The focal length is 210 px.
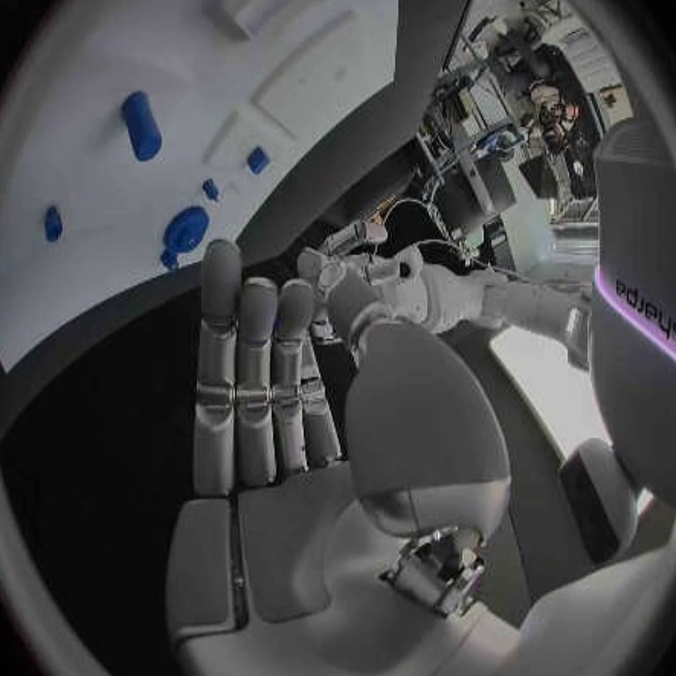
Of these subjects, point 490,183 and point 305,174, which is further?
point 490,183

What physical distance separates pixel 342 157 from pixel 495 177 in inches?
42.84

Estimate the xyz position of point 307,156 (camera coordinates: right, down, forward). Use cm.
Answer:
(-5.1, -24.3, 28.8)

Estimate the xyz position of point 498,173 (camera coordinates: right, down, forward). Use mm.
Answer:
(920, -776, 816)

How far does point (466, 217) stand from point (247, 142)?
1.236 m

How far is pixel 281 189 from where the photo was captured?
1.093 feet

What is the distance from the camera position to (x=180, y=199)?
160 millimetres

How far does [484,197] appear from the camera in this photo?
85.5cm

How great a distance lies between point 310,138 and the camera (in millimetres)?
244

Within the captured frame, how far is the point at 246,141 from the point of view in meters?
0.164

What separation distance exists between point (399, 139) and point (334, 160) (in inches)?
9.63

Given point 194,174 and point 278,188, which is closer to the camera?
point 194,174

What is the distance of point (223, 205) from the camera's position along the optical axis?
235 millimetres

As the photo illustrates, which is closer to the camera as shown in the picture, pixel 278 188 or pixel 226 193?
pixel 226 193

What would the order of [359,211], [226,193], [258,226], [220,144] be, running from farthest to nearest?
[359,211]
[258,226]
[226,193]
[220,144]

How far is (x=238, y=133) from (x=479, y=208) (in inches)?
50.14

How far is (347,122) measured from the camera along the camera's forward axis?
0.260 meters

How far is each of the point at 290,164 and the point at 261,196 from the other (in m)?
0.065

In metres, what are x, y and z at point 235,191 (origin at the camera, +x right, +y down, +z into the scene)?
(-0.139, -0.161, 0.232)

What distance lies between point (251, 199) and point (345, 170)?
0.295 metres

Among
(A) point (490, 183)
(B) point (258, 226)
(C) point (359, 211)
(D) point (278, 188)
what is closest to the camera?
(D) point (278, 188)

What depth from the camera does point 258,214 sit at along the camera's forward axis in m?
0.349

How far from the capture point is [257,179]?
9.72 inches
